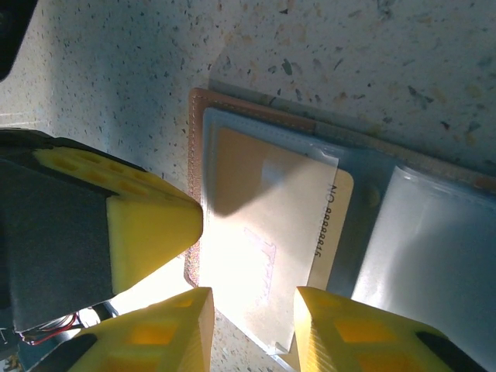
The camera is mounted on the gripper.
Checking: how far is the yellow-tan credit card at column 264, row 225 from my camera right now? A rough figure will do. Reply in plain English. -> Relative to the camera, the yellow-tan credit card at column 264, row 225 sits at a depth of 11 centimeters.
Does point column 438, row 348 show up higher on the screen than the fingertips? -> No.
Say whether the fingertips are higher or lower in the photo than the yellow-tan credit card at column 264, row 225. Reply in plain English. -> The fingertips are lower in the photo.
